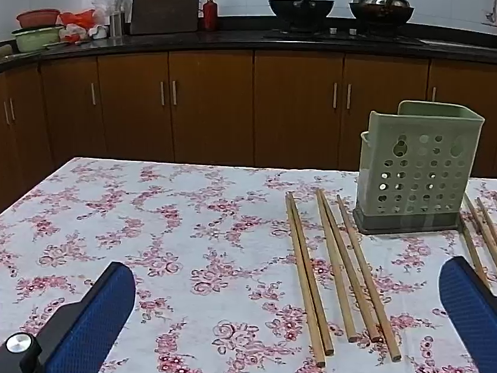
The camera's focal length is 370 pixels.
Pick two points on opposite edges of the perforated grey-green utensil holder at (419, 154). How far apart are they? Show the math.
Actual size: about 15.7 cm
Edges: (413, 232), (424, 102)
Apparent size = sqrt((424 - 413)^2 + (232 - 102)^2) = 130 px
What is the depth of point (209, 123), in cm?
162.5
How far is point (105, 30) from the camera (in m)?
1.950
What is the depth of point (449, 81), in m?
1.500
